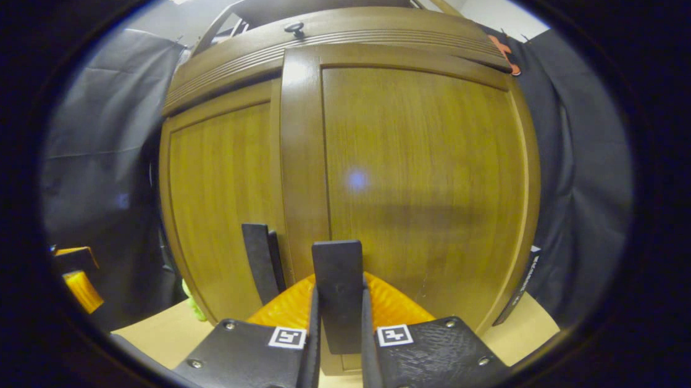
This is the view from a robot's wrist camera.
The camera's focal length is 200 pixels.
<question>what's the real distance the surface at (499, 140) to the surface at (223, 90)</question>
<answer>34.9 centimetres or so.</answer>
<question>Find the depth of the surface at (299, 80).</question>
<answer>The depth is 15.2 centimetres.</answer>
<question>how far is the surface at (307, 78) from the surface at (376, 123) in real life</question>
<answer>Around 8.2 centimetres.</answer>
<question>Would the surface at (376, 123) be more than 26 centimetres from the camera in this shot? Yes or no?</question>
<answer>No</answer>
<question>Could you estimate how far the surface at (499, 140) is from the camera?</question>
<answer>16.0 centimetres, roughly.</answer>
